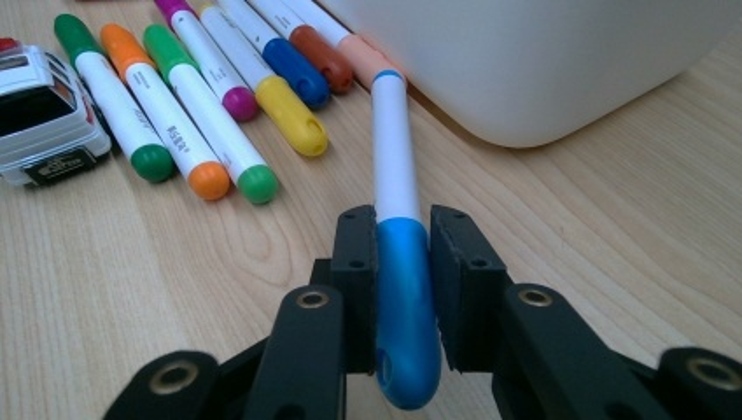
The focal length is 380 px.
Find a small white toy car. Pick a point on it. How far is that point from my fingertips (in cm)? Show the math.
Where the fingertips would meet: at (400, 232), depth ≈ 11.2 cm
Small white toy car: at (41, 119), depth ≈ 14.3 cm
Forward = object depth − fingertip depth = 14.3 − 11.2 = 3.1 cm
Right of the fingertips ≈ -13.3 cm
Down from the fingertips ≈ -4.1 cm
Distance = √(forward² + right² + down²) = √(3.1² + (-13.3)² + (-4.1)²) = 14.3 cm
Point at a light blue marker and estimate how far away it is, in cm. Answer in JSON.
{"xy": [396, 165], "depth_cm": 13.1}
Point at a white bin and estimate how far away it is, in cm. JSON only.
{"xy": [541, 60], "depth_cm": 13.1}
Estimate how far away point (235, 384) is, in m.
0.062
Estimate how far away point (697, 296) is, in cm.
13.8
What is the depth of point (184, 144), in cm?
15.2
